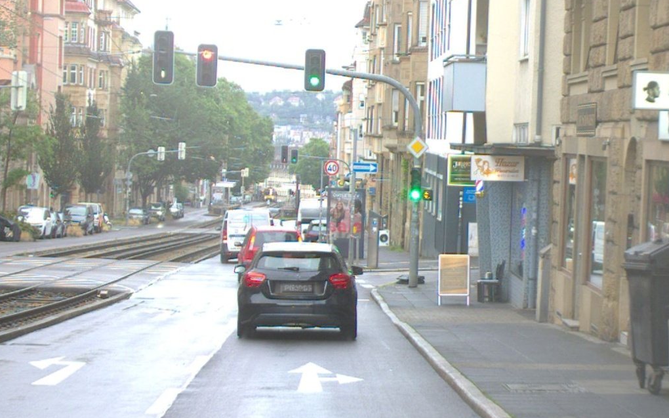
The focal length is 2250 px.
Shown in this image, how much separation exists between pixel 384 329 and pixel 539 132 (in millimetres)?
15652

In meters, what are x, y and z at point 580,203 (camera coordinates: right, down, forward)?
(4.16, -0.09, 37.99)

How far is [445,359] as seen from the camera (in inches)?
1041

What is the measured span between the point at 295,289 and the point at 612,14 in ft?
25.5

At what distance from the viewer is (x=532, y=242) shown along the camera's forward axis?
4834cm

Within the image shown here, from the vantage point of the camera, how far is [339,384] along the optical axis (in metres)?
22.2

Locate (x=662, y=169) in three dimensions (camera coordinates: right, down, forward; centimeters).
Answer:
(417, -49, 2857)

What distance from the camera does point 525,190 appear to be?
4836 cm

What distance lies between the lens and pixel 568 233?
44290mm

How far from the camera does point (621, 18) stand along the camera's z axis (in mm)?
33714

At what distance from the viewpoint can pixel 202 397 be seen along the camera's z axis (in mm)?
20377

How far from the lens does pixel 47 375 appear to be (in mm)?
22414

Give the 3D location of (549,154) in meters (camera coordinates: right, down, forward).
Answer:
(4.23, -1.06, 44.30)

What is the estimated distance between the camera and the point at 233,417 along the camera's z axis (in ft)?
58.9

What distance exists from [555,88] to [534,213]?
4.76 m
